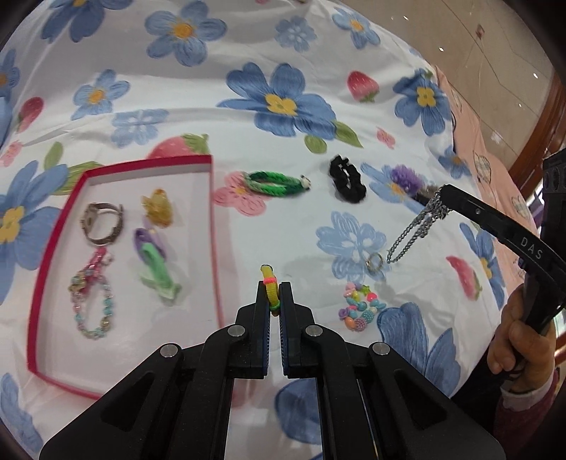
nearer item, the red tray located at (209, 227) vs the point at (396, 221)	The red tray located at (209, 227).
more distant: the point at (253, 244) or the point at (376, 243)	The point at (376, 243).
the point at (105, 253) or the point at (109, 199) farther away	The point at (109, 199).
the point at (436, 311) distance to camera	0.216 metres.
